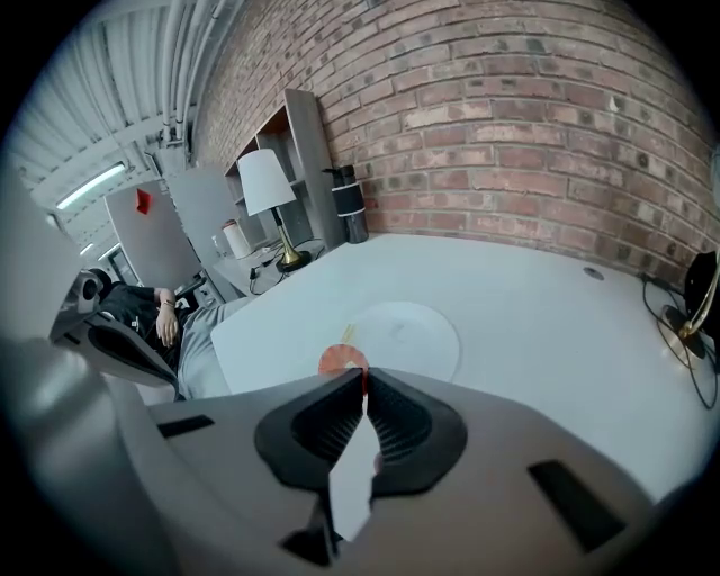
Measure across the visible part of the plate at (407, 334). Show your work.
Physical size ~ 14.4 cm
Edges: (350, 325), (459, 348)
Size in pixels = sqrt((459 - 350)**2 + (348 - 325)**2) = 111 px
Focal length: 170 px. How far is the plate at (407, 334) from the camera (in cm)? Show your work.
Depth = focal length * physical size / size in pixels = 170 * 14.4 / 111 = 22.1 cm
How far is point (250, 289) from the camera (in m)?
0.478
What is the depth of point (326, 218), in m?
0.592
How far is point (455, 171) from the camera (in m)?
0.362
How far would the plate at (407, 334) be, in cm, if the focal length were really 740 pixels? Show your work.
Depth = focal length * physical size / size in pixels = 740 * 14.4 / 111 = 96.0 cm
